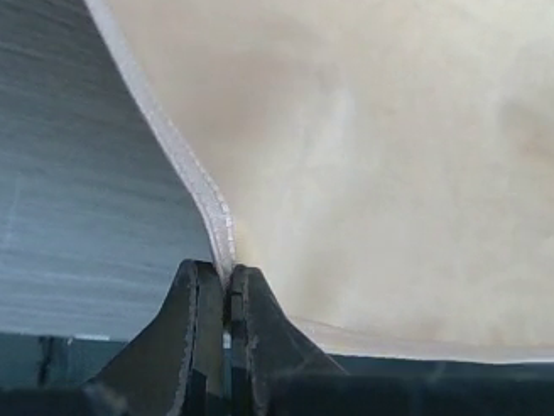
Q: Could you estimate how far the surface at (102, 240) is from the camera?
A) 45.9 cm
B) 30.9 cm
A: B
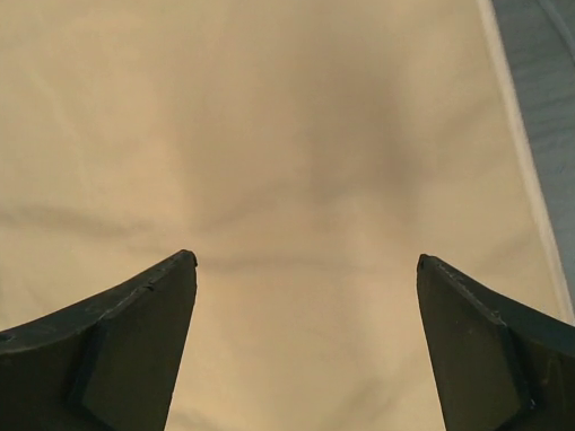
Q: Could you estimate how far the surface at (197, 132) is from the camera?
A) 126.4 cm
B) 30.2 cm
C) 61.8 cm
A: B
